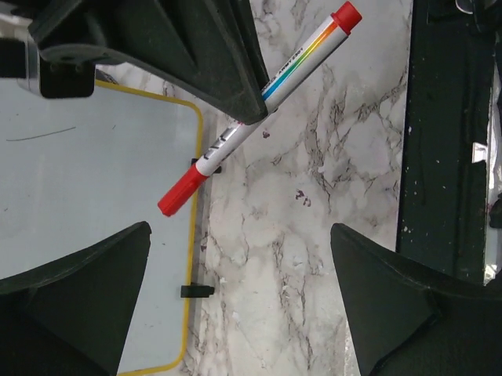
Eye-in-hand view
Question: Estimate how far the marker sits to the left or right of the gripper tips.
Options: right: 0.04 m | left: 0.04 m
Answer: right: 0.04 m

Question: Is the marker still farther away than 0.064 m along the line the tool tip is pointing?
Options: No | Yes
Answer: No

